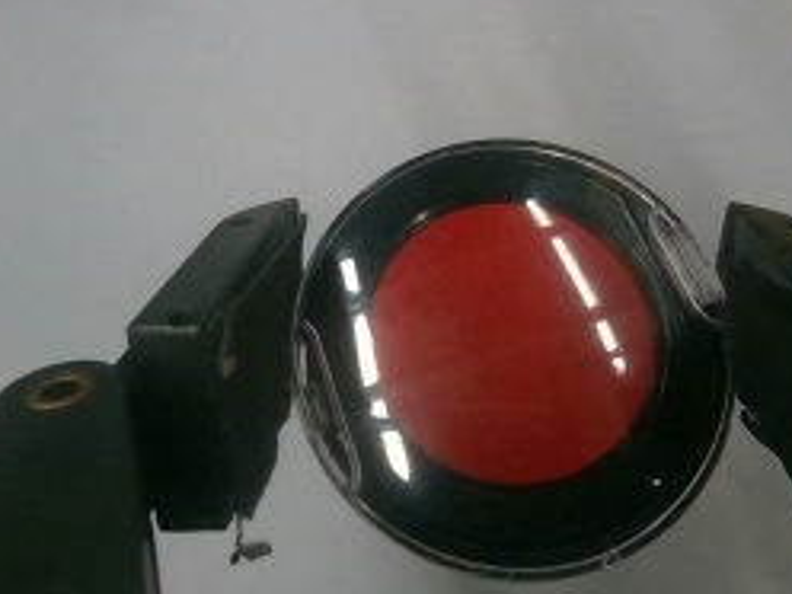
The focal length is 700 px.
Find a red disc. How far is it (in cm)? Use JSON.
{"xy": [509, 308], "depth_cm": 8.3}
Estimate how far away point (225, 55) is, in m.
0.21
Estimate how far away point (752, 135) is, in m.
0.21
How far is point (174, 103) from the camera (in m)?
0.21
